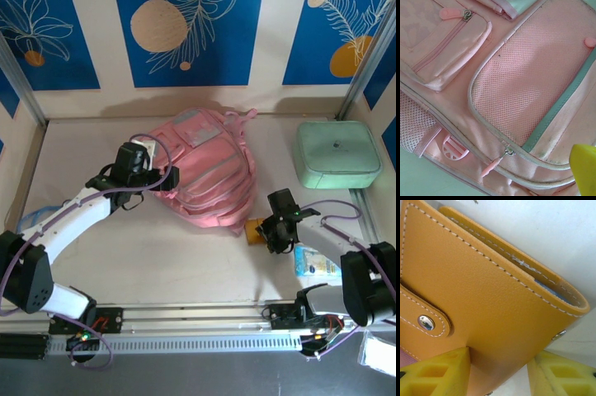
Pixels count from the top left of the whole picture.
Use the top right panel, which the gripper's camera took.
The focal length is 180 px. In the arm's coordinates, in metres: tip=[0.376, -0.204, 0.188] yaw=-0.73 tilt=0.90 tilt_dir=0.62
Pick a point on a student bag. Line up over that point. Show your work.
Student bag: pixel (447, 49)
Spot straight below the gripper: (452, 161)
Offset right in the image ≈ -0.019 m
Offset up in the image ≈ 0.114 m
Image right, in the arm's axes = (cos(yaw), sin(yaw)) = (cos(-0.73), sin(-0.73)) = (0.745, -0.667)
Image up, in the arm's axes = (-sin(yaw), cos(yaw)) = (0.667, 0.745)
Move = offset right · image right + offset up · image up = -0.019 · (0.745, -0.667) + 0.114 · (0.667, 0.745) = (0.062, 0.098) m
Target = tip + move = (0.376, -0.204) + (0.062, 0.098) = (0.438, -0.106) m
Distance to move = √(0.062² + 0.098²) = 0.116 m
Already lined up (within 0.02 m)? 0.116 ≥ 0.02, so no
